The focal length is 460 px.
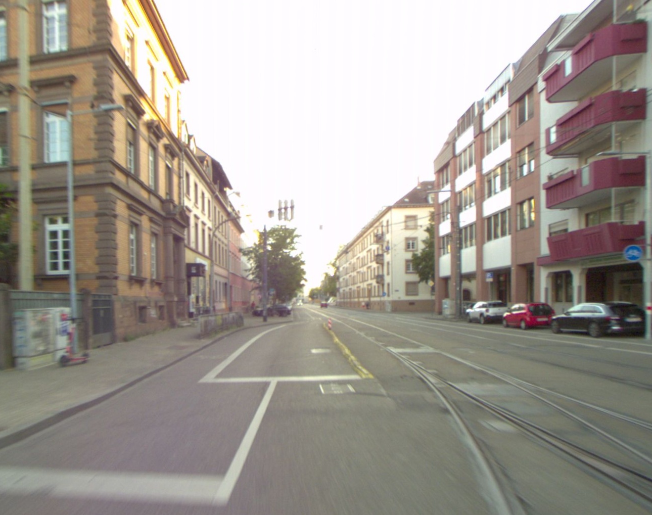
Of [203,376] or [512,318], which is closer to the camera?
[203,376]

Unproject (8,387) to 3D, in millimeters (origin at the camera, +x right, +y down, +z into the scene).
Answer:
(-6353, 2560, 7900)

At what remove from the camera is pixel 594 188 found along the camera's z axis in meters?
23.4

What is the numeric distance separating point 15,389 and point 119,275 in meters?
9.21

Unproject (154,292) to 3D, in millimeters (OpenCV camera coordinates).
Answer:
(-8479, 1655, 21229)

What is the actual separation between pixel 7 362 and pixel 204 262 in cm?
2519

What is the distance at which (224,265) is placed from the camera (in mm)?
45389

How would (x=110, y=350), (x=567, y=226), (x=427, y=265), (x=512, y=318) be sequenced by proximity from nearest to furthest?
(x=110, y=350) < (x=512, y=318) < (x=567, y=226) < (x=427, y=265)

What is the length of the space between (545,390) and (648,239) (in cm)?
1560

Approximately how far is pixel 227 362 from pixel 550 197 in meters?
20.2

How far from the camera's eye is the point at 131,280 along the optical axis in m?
17.8

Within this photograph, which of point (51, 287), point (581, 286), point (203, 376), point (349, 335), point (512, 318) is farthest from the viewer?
point (512, 318)

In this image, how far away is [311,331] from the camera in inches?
978

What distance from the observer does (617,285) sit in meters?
30.9

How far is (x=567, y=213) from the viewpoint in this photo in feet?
93.6

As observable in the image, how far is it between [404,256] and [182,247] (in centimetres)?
4780

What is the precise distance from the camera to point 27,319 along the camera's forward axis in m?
9.28

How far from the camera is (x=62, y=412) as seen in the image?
653 centimetres

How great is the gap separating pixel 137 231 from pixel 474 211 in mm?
29948

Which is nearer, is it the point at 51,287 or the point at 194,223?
the point at 51,287

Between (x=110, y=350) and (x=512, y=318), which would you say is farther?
(x=512, y=318)

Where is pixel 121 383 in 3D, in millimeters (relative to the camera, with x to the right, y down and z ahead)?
(-4513, 2725, 9142)

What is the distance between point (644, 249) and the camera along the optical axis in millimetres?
19799
